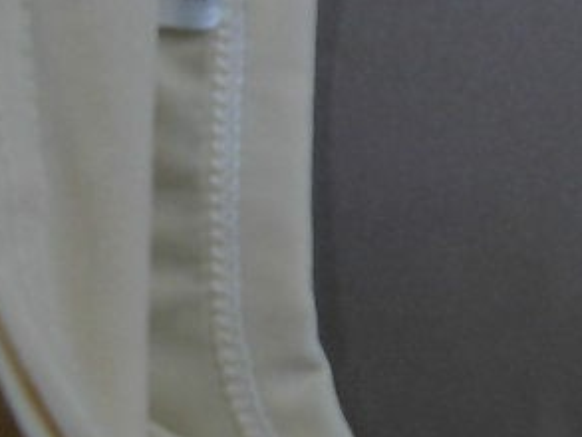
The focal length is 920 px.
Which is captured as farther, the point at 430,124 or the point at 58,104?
the point at 430,124

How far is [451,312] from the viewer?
0.171 meters

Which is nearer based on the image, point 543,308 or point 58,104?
point 58,104

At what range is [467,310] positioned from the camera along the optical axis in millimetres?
171

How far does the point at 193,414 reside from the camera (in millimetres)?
157

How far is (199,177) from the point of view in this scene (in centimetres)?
15.7

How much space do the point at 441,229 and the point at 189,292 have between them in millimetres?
48

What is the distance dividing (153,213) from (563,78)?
0.265ft

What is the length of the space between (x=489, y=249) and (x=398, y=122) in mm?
30

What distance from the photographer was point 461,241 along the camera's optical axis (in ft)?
0.560

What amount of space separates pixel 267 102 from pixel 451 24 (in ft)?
0.129

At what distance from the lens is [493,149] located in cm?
17.1

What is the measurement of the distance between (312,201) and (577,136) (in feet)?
0.174

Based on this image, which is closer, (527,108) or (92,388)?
(92,388)

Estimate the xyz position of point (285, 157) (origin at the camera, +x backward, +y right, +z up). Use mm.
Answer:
(-159, -1, 10)

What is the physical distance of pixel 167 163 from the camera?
0.512ft

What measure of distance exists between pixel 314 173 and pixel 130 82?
37 millimetres

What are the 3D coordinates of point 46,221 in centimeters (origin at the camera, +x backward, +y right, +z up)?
(-14.7, -3.7, 0.0)

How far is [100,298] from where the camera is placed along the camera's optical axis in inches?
5.87

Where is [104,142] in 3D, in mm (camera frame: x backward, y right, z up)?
(-150, -29, 12)

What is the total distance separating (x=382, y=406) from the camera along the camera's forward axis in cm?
16.9
